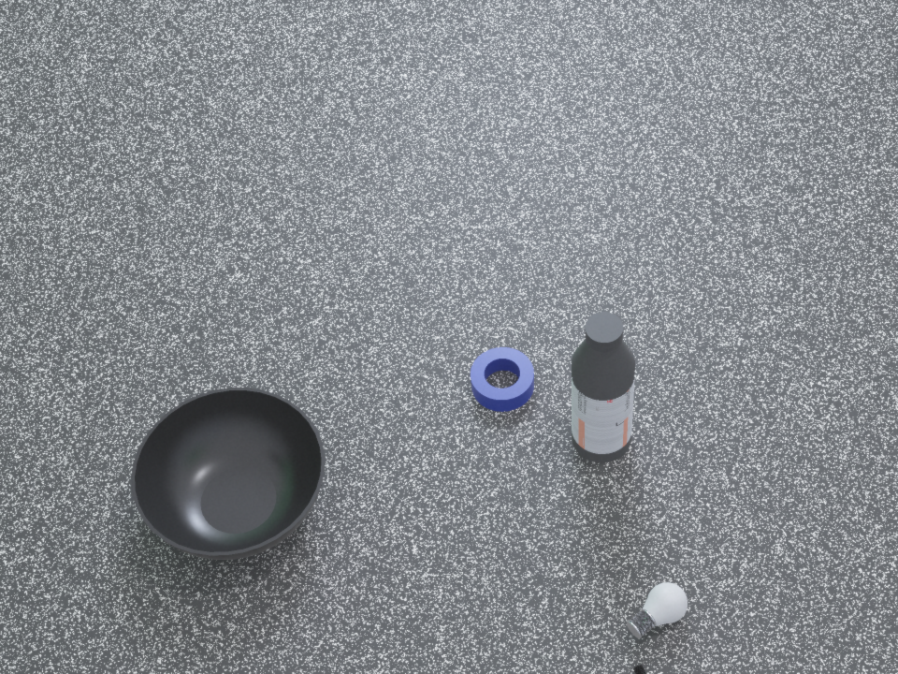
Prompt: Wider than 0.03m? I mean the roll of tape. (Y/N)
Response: Y

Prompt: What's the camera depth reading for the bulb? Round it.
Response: 1.3m

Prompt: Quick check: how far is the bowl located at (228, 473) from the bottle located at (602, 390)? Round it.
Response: 0.3m

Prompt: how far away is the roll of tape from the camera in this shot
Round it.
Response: 1.5m

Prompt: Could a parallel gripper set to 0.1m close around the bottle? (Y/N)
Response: Y

